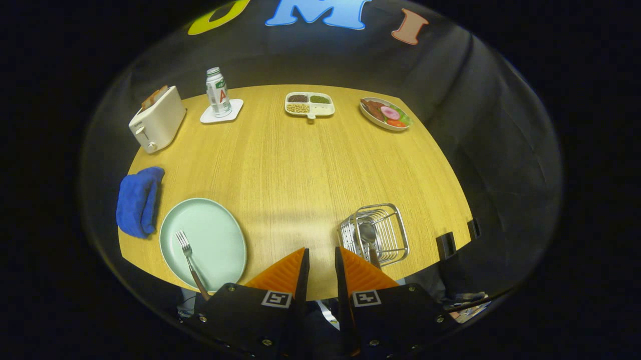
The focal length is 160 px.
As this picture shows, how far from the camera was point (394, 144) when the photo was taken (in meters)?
0.43

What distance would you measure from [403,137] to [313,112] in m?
0.29

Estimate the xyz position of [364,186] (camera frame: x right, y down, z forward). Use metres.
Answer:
(0.088, -0.001, 0.343)

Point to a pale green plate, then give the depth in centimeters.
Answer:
(215,235), 23.3 centimeters

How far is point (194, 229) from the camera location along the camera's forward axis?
8.92 inches

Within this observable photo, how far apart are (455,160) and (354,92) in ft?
1.88

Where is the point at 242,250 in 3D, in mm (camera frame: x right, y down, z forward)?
(-132, 119, 226)

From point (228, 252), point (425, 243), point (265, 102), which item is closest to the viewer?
point (228, 252)

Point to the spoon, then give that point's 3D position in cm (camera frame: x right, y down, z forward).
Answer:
[368,237], at (7.8, 10.2, 26.4)

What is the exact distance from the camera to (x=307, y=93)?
0.50m

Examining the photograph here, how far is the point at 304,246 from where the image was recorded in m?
0.26

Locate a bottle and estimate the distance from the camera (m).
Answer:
(218, 92), 0.295 m

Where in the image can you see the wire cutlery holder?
(388,227)

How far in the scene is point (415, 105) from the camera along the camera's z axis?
0.62 metres

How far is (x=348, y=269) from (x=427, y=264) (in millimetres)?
294

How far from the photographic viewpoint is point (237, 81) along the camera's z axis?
1.476 feet

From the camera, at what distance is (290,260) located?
11.8cm

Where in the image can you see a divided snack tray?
[309, 105]

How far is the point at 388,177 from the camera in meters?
0.36

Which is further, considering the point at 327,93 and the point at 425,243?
the point at 327,93

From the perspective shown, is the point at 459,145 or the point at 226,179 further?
the point at 459,145

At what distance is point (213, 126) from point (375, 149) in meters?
0.47

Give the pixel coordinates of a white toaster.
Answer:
[157,120]
